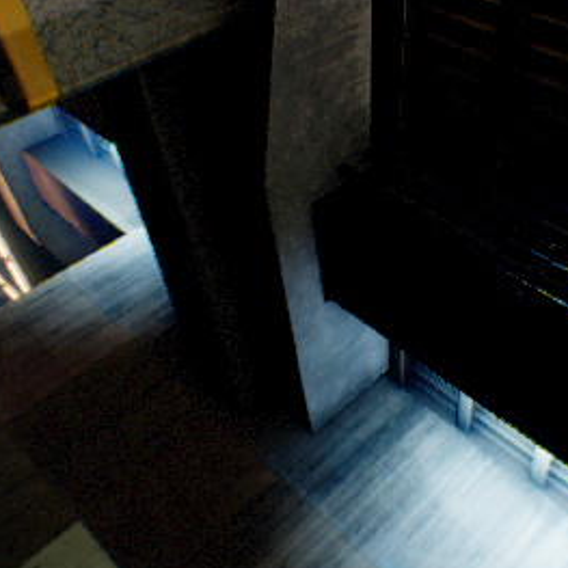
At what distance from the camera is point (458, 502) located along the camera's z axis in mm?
12322

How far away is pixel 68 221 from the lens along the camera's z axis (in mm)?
24724

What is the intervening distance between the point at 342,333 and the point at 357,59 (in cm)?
518

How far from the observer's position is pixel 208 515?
1300 cm

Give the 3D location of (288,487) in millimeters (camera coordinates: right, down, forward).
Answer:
(153, 3784, 13112)

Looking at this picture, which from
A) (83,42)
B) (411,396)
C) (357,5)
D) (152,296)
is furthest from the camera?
(152,296)

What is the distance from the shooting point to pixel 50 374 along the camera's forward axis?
15.9 m

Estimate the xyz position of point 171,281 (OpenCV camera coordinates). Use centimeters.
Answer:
(-195, -5, 1304)

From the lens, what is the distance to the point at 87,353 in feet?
53.2

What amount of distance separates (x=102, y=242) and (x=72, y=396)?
7.17 m

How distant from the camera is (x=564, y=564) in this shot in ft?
36.8

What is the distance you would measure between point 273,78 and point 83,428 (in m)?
9.05

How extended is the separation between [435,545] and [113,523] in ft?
19.0

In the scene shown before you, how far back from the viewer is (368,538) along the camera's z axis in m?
12.2

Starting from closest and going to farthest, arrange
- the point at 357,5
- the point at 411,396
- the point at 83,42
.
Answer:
the point at 83,42, the point at 357,5, the point at 411,396

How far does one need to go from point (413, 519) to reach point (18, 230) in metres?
18.3

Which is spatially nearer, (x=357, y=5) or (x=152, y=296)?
(x=357, y=5)

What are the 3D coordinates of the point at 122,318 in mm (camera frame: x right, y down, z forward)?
(-3614, 789, 16810)

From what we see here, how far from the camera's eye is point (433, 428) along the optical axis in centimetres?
1346

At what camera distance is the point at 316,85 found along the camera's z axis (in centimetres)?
917

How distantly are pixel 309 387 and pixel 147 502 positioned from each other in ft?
12.0
